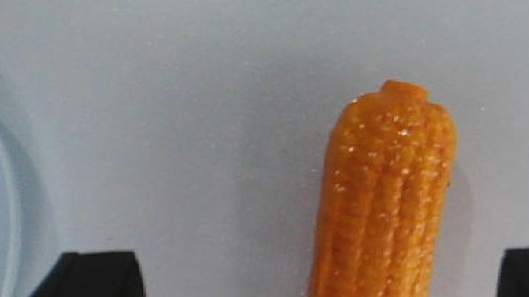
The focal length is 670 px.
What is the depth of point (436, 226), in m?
0.23
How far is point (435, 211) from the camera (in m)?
0.23
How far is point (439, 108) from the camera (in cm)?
23.2
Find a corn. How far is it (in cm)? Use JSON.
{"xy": [389, 157], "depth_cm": 22.4}
